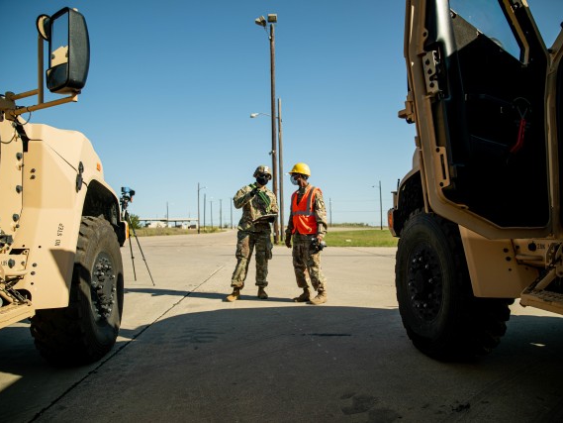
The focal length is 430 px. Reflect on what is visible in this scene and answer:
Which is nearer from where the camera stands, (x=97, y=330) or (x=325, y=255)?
(x=97, y=330)

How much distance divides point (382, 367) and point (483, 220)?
1264 millimetres

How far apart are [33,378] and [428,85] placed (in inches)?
125

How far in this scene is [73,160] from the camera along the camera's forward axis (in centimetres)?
303

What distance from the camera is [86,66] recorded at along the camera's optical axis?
239 cm

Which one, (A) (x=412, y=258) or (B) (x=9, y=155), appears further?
(A) (x=412, y=258)

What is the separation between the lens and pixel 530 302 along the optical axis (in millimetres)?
2085

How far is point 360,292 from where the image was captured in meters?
6.57

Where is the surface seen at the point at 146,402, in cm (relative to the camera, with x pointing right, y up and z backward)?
(-78, -110, -246)

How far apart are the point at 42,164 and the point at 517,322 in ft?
14.9

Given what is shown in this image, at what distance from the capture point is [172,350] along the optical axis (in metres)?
3.56

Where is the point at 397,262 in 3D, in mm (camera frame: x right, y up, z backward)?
(996, -435, -3676)

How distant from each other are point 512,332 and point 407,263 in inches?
55.7

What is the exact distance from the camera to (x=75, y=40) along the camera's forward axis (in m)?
2.35

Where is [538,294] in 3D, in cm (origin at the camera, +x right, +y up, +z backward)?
(125, -40, -208)

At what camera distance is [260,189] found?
6.48m

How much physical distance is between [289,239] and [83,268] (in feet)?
12.6

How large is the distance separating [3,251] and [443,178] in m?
2.55

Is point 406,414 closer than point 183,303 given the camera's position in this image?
Yes

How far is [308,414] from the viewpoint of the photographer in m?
2.27

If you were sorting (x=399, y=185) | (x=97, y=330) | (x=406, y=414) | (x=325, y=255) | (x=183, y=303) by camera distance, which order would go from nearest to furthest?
(x=406, y=414) < (x=97, y=330) < (x=399, y=185) < (x=183, y=303) < (x=325, y=255)

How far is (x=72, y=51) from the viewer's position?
233 centimetres

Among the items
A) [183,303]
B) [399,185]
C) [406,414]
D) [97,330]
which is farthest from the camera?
[183,303]
